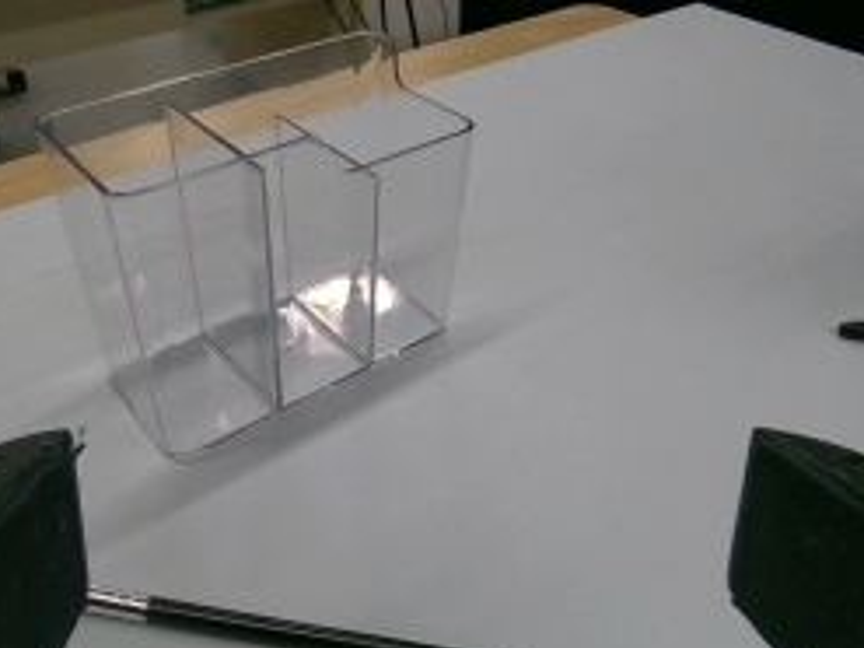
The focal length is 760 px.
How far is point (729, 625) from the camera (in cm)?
21.5
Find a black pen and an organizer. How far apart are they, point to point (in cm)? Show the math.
Black pen: pixel (320, 639), depth ≈ 21.0 cm
Organizer: pixel (260, 180), depth ≈ 21.0 cm
Difference across the image ≈ 12.8 cm
Depth difference = 21.0 − 21.0 = 0.0 cm
Distance = √(difference across the image² + depth difference²) = √(12.8² + 0.0²) = 12.8 cm
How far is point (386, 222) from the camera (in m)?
0.249
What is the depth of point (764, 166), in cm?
40.9
